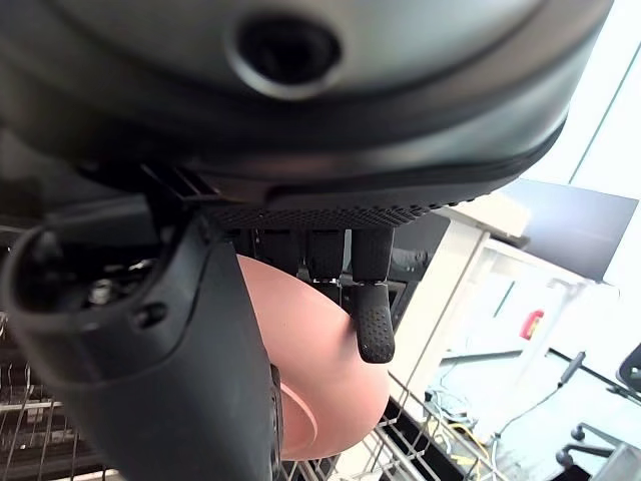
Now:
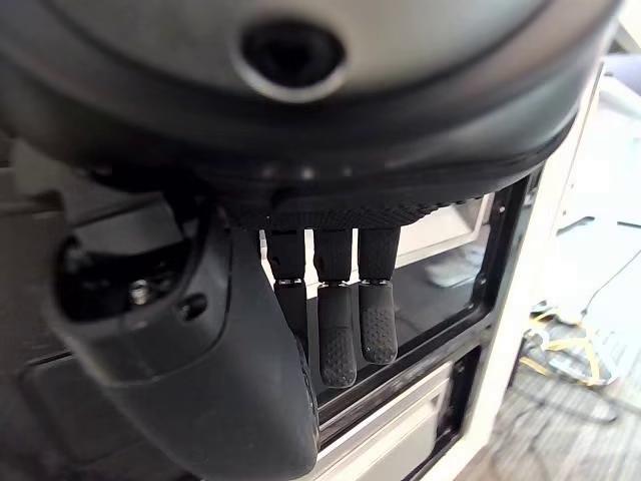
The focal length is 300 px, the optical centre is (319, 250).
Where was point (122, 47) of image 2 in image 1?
on the gripper
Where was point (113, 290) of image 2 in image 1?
on the gripper
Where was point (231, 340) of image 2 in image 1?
on the gripper
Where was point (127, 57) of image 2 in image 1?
on the gripper
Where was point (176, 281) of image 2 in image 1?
on the gripper
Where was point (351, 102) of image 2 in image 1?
on the gripper
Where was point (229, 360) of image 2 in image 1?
on the gripper
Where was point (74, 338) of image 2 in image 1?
on the gripper
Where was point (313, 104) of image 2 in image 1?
on the gripper
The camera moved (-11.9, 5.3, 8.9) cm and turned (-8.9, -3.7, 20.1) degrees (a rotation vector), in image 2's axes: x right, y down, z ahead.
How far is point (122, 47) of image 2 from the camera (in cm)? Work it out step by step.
In image 1: it moves with the camera, so can't triangulate
Depth by eye ≈ 3.9 cm
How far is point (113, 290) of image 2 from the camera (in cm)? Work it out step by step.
In image 1: it moves with the camera, so can't triangulate
Depth by eye ≈ 5.1 cm
